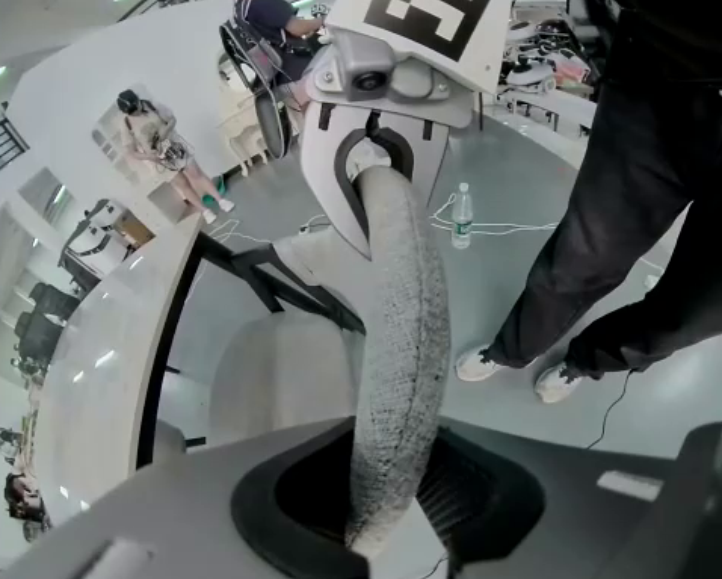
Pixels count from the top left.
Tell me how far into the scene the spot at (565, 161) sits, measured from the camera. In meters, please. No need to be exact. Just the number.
1.27
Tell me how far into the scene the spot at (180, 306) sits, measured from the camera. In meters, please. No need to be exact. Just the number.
0.36
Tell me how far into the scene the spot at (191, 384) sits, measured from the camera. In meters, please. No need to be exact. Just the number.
1.19
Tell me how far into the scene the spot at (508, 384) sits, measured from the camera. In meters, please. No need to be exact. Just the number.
0.71
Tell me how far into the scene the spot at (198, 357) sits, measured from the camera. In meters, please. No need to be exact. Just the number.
1.30
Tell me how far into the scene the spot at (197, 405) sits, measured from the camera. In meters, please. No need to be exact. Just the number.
1.10
